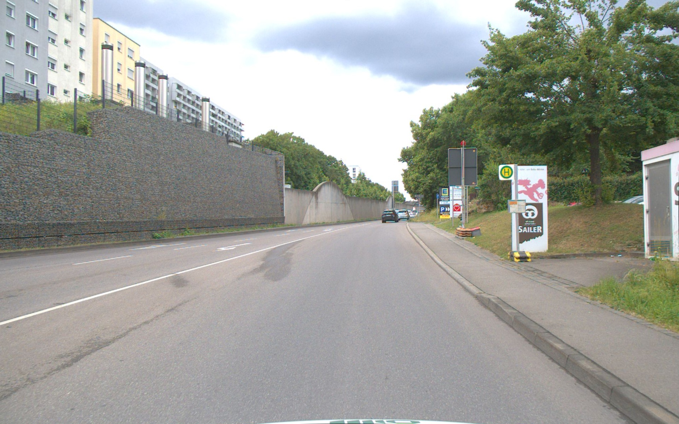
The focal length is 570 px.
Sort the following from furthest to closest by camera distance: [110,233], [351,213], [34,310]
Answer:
[351,213]
[110,233]
[34,310]

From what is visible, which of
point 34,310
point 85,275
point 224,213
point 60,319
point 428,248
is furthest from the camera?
point 224,213

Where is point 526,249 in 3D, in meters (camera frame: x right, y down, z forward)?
(5.25, 1.12, 16.50)

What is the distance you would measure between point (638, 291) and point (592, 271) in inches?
149

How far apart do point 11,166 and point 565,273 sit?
58.9 ft

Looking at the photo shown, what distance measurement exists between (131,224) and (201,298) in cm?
1806

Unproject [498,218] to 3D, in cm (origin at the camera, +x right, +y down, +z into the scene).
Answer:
(746, 48, 2786)

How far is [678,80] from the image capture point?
1837 cm

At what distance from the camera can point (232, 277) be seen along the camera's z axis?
488 inches

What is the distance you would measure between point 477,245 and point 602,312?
13.3 metres

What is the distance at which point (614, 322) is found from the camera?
270 inches

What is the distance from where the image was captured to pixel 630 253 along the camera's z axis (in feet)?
51.6

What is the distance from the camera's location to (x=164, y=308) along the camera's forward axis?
844 centimetres

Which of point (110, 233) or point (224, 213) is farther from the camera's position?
point (224, 213)

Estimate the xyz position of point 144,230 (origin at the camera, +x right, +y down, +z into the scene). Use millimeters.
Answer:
(-9562, 1003, 27253)

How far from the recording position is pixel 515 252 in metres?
15.3

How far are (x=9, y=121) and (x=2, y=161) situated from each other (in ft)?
15.2

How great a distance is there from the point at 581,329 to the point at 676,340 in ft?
3.17

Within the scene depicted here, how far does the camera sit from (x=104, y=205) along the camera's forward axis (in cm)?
2472

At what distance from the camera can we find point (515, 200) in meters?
15.5

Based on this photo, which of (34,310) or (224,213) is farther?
(224,213)

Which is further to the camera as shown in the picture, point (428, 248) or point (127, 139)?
point (127, 139)

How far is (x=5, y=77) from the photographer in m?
51.4
